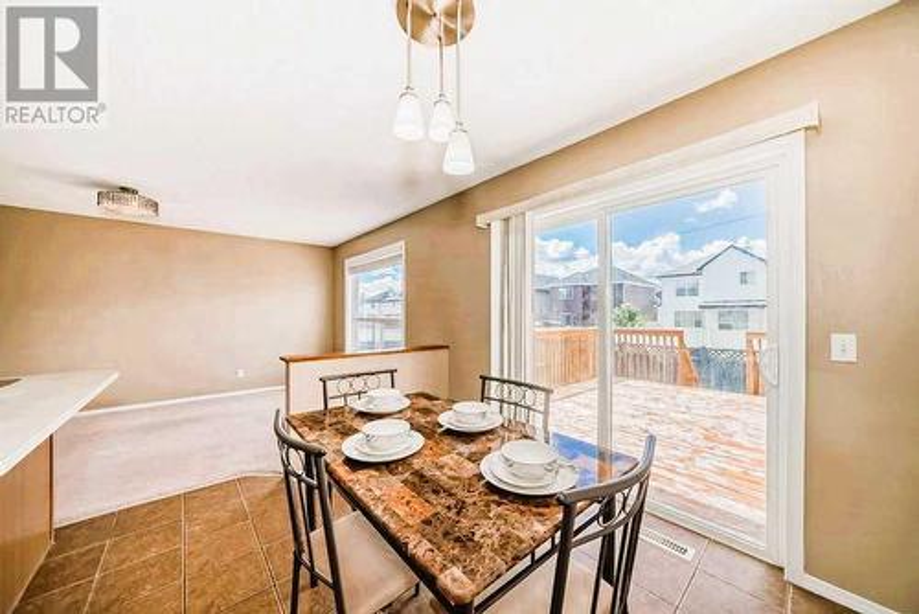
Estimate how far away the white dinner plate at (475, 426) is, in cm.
150.6
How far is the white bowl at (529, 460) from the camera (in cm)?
104.7
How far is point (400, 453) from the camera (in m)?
1.242
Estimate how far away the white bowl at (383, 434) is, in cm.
125.9
